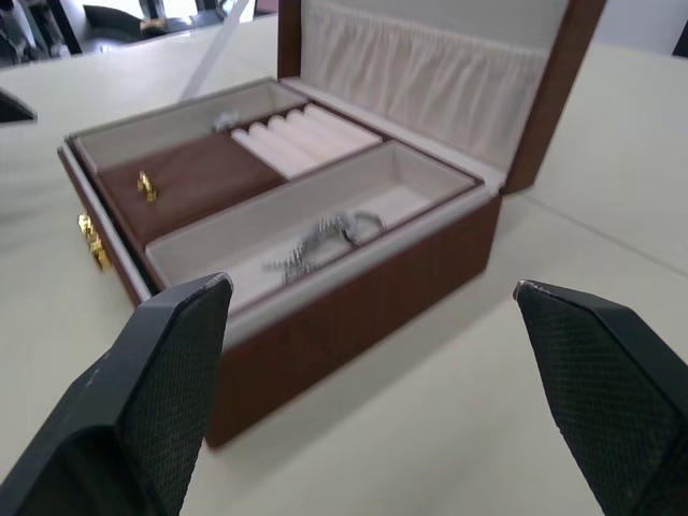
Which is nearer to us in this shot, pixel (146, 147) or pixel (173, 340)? pixel (173, 340)
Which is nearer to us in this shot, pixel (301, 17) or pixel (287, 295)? pixel (287, 295)
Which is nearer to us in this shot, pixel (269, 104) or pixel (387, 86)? pixel (387, 86)
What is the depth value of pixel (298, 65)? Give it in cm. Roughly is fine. 35
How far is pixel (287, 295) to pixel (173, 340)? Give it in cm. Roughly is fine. 9
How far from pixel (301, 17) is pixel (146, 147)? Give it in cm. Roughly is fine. 16
